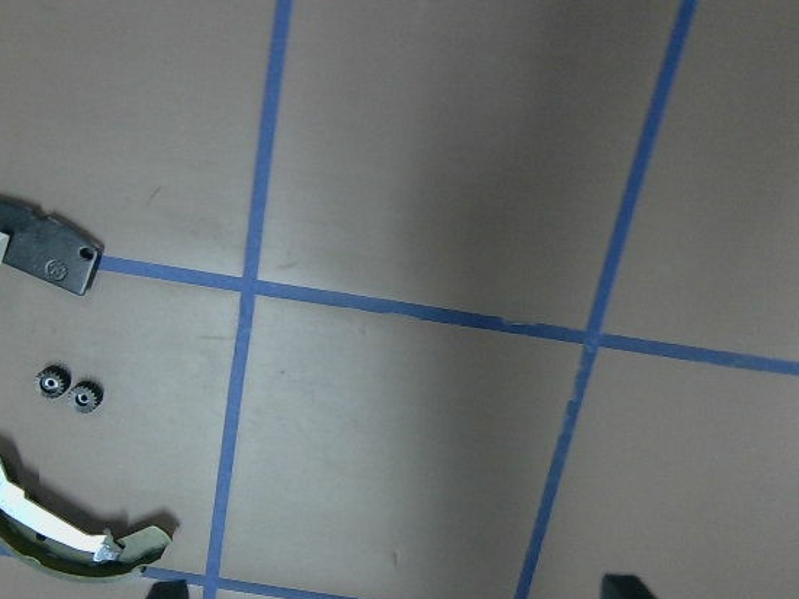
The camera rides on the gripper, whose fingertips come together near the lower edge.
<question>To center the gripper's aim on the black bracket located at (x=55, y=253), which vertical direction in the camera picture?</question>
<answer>up</answer>
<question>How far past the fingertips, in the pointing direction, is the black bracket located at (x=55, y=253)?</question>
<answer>30.3 cm</answer>
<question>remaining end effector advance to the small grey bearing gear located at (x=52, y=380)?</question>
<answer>31.9 cm</answer>
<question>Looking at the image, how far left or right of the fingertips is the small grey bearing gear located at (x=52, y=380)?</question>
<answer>left: 21.9 cm</answer>
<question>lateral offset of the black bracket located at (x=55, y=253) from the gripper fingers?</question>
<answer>left: 20.5 cm</answer>
